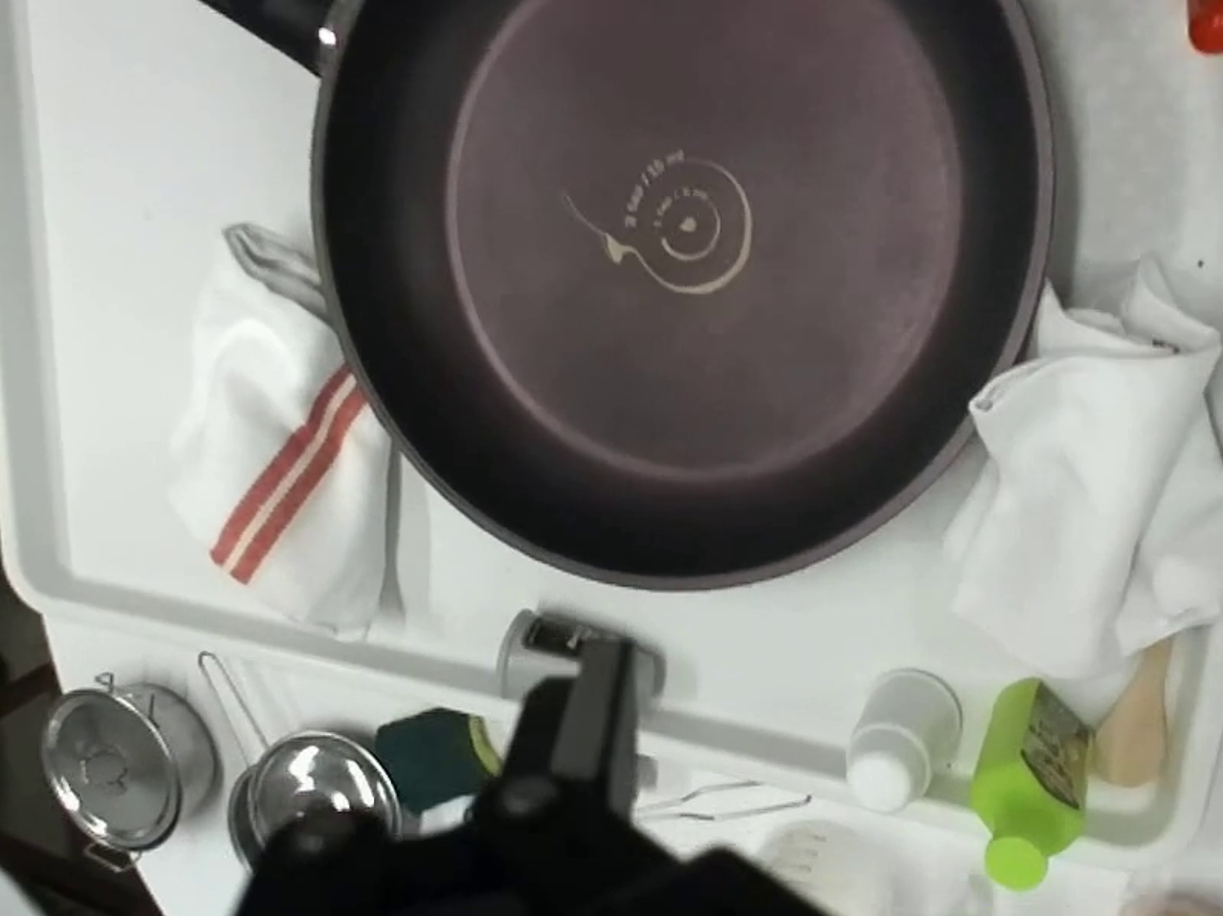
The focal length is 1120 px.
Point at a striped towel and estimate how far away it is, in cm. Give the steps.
Position in the image: (278, 444)
Endpoints: (273, 608), (292, 302)
Apparent size = √((292 - 273)² + (608 - 302)²) = 307 px
Real size ≈ 14.9 cm
Distance = focal length × real size / apparent size = 1120 × 14.9 / 307 = 54.4 cm
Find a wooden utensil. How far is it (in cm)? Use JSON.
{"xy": [1131, 734], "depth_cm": 49.0}
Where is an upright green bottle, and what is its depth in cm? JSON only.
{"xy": [1029, 774], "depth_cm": 43.7}
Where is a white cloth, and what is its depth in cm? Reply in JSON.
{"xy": [1105, 474], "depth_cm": 41.3}
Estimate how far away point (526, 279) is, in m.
0.529
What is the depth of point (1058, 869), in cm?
52.7
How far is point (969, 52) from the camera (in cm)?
42.1
